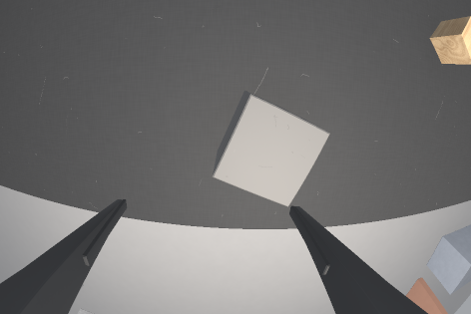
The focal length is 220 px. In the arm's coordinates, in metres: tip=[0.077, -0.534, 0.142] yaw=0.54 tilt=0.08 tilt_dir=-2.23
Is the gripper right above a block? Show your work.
Block: at (267, 150)
Spot straight below the gripper: (218, 151)
Offset right in the picture ~ 0.028 m
Offset up in the picture ~ 0.018 m
Picture right, in the arm's axes = (cos(yaw), sin(yaw)) = (cos(0.54), sin(0.54)) = (0.858, 0.514)
Picture up, in the arm's axes = (-sin(yaw), cos(yaw)) = (-0.514, 0.858)
Move = offset right * picture right + offset up * picture up = 0.028 * (0.858, 0.514) + 0.018 * (-0.514, 0.858) = (0.015, 0.030) m
New position = tip + move = (0.077, -0.534) + (0.015, 0.030) = (0.092, -0.504) m
Length of the move = sqrt(0.015**2 + 0.030**2) = 0.034 m
Lined up (within 0.02 m)? 0.034 >= 0.02, so no
